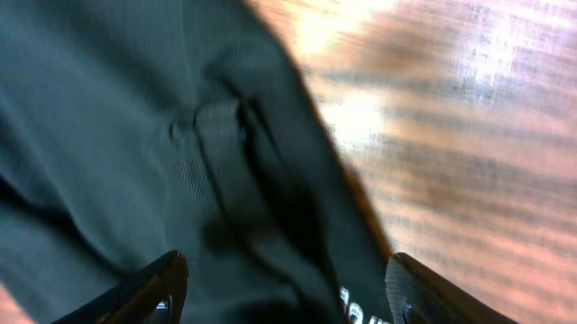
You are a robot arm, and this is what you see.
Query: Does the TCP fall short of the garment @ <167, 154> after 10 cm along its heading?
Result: no
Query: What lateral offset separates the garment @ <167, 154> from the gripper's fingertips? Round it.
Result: left by 6 cm
